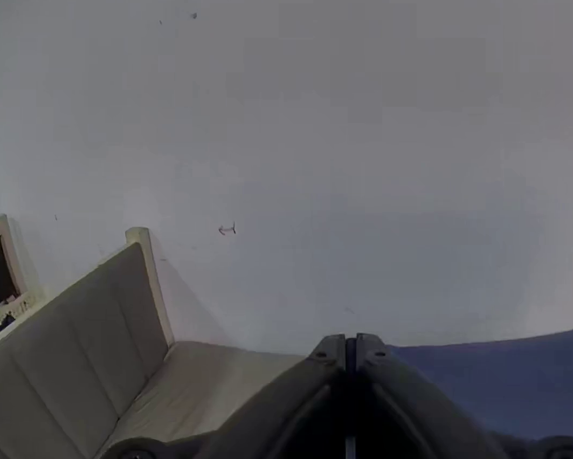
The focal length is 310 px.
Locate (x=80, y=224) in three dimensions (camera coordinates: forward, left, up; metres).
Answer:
(0.928, 0.719, 0.006)

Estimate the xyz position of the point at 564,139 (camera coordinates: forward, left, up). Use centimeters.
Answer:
(51.5, -67.6, 21.9)

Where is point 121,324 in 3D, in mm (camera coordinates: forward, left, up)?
(716, 436, -246)

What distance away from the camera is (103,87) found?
74.3 cm

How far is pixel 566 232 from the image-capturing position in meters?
0.589

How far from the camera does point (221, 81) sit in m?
0.669

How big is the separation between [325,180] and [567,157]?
2.078ft

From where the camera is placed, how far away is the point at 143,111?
0.740 m

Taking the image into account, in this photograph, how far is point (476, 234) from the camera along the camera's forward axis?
65.6 cm

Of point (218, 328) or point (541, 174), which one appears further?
point (218, 328)

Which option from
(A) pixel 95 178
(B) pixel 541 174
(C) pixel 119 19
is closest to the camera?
(B) pixel 541 174

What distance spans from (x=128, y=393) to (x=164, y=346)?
215 millimetres

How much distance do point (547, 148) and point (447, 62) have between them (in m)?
0.334

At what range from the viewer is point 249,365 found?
0.851 meters

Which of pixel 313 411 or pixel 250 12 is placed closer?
pixel 313 411

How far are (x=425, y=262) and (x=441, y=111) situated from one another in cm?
37.1

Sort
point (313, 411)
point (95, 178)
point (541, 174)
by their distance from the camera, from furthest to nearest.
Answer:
1. point (95, 178)
2. point (541, 174)
3. point (313, 411)

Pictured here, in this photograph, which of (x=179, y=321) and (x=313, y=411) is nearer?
(x=313, y=411)

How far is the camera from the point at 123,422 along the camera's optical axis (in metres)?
0.632

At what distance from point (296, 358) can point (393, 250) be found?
43.9 cm

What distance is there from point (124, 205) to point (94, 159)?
17.7 cm

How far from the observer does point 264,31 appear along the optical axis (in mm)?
607

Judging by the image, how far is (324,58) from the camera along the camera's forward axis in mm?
601
